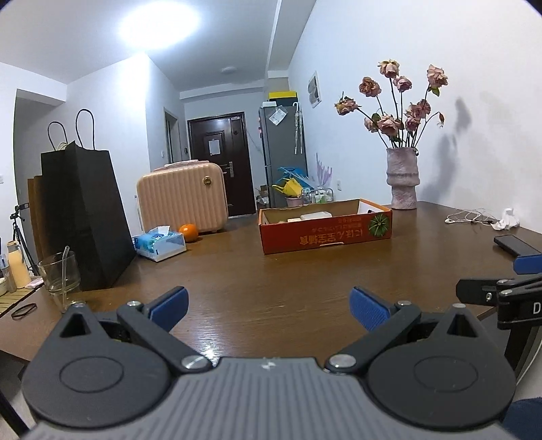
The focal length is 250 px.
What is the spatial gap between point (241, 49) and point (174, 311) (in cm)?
386.5

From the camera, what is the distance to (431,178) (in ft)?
3.111

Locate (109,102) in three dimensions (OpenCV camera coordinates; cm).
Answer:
(-205.8, -159.8, 248.7)

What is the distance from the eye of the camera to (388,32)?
912 millimetres

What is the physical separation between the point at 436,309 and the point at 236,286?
33.0 centimetres

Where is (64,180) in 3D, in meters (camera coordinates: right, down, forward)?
(-0.430, -0.095, 0.393)

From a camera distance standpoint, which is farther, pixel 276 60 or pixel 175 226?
pixel 276 60

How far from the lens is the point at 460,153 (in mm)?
723

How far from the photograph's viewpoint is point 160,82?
310.2 cm

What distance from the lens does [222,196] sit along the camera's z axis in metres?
0.827

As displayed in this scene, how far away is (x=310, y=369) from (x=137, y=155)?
3.218 metres

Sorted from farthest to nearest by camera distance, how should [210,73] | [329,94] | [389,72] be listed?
1. [210,73]
2. [329,94]
3. [389,72]

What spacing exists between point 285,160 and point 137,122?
201.9 centimetres

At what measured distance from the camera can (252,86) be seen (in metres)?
4.447

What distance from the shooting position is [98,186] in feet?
1.642

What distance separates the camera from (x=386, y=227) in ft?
1.888

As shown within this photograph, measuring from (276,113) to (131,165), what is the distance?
201.2cm

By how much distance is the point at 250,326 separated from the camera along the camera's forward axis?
0.316m

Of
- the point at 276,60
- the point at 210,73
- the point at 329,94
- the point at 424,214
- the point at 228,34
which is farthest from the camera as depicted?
the point at 210,73

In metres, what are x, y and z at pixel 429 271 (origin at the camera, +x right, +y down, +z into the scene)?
(0.284, 0.080, 0.382)

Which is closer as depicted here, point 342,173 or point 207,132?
point 342,173

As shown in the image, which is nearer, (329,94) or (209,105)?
(329,94)

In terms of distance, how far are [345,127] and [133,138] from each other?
7.933 feet
